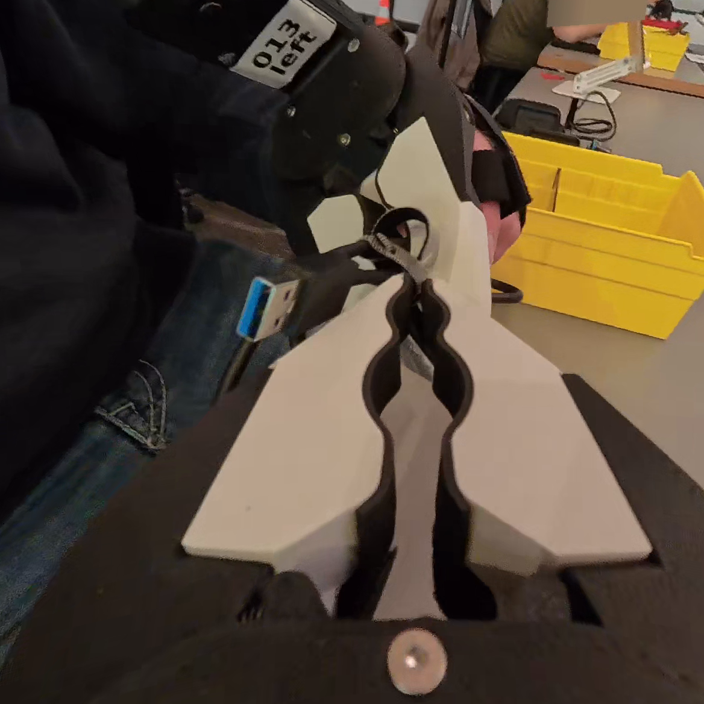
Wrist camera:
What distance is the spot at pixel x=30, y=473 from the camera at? 30.0 centimetres
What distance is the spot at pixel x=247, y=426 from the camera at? 8.6 centimetres
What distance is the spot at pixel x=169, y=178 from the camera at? 57.8 centimetres
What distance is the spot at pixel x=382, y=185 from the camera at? 18.0 centimetres
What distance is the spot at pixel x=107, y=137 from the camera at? 36.8 centimetres
